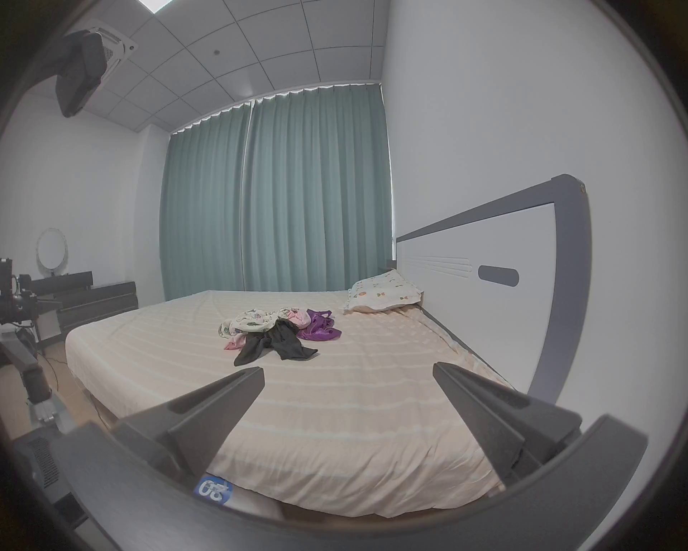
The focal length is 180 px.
From the viewpoint of this photo, the point at (x=203, y=174) is 1.93 m away.
Between the point at (x=203, y=174) and the point at (x=381, y=229), the distance is 2.44 m.
Looking through the camera, the point at (x=228, y=265) is about 2.05 m away.
The point at (x=375, y=353) sits 0.58 m from the camera.
The point at (x=210, y=165) lies at roughly 1.91 m from the camera.
